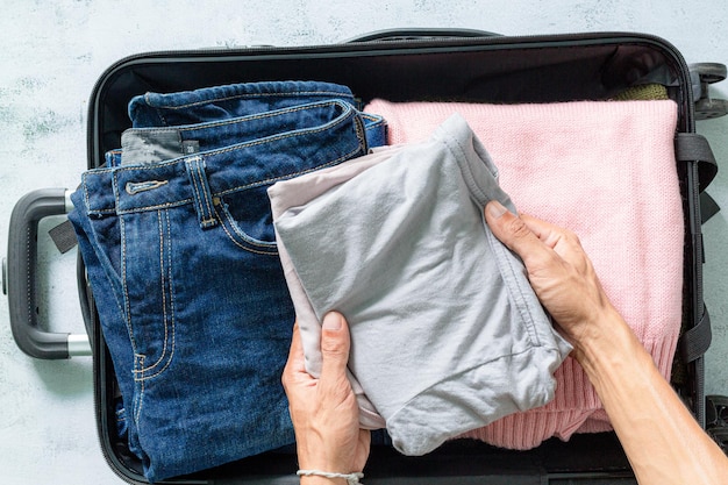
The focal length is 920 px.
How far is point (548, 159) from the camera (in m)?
0.774
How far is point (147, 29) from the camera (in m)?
0.906
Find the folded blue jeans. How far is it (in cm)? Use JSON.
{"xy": [201, 289], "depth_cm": 72.3}
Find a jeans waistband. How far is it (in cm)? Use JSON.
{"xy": [226, 169], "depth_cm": 71.5}
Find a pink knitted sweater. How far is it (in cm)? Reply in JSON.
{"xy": [596, 205], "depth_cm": 75.8}
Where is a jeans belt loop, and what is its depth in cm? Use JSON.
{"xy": [201, 192], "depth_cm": 71.2}
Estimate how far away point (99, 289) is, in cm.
75.5
